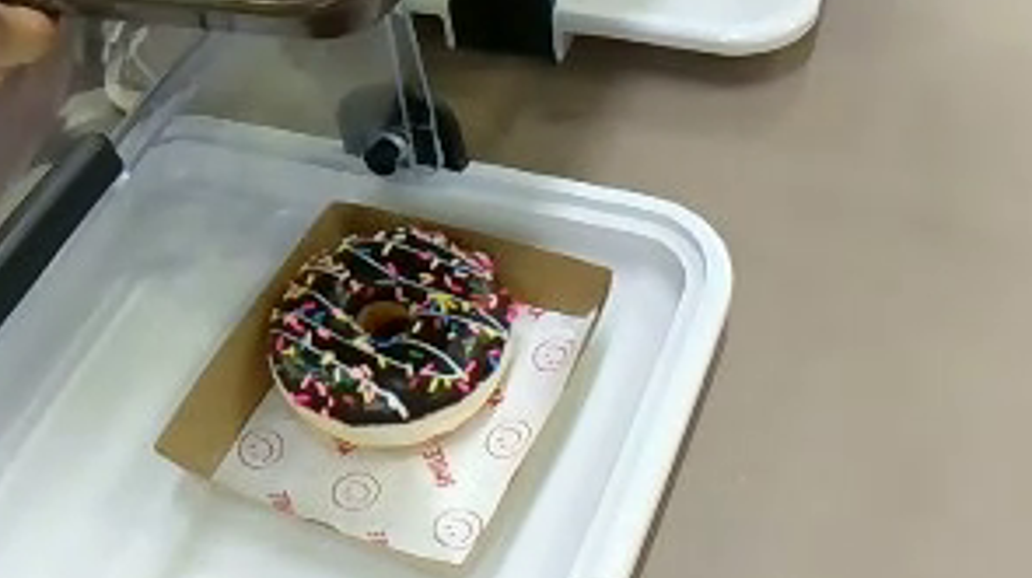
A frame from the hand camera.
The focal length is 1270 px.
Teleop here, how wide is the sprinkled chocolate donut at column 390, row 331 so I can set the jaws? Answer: around 91 millimeters
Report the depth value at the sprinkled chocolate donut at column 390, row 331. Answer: around 476 millimeters
